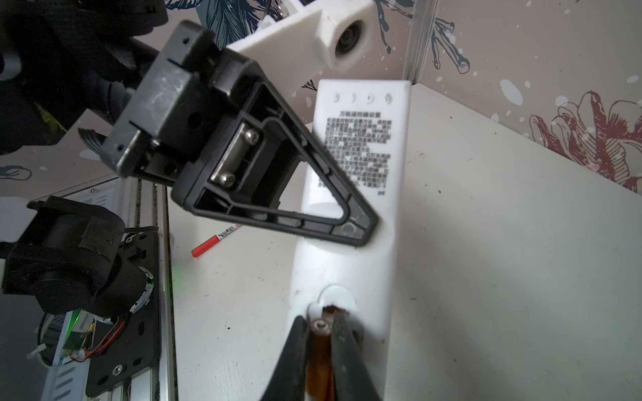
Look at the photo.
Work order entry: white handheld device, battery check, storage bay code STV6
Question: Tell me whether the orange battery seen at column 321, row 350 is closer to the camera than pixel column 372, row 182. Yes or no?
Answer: Yes

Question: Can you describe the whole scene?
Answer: A robot's dark gripper fingers reach in over a long white object on a pale tabletop, with a copper-coloured cylinder near the fingertips. Other black and white robot parts are around it, and a red marker lies on the table. The wall behind has a floral pattern.

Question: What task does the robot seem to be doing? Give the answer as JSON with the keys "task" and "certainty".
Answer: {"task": "putting a small cylinder, probably a battery, into a white device or taking it out", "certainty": "moderate"}

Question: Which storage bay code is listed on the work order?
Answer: STV6

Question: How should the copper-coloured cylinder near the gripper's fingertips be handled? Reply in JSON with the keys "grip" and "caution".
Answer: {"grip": "hold it by its sides with light, even pressure", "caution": "avoid crushing it or scraping it against the white object"}

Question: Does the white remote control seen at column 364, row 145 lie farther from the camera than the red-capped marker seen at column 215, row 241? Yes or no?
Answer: No

